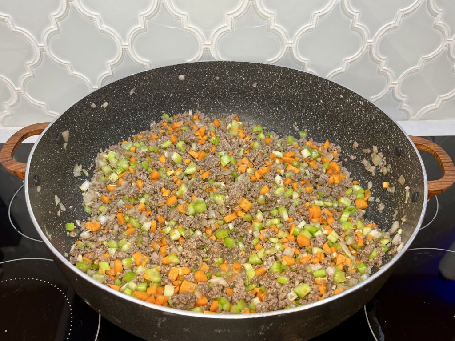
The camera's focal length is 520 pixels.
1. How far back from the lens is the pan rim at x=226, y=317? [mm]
452 millimeters, roughly.
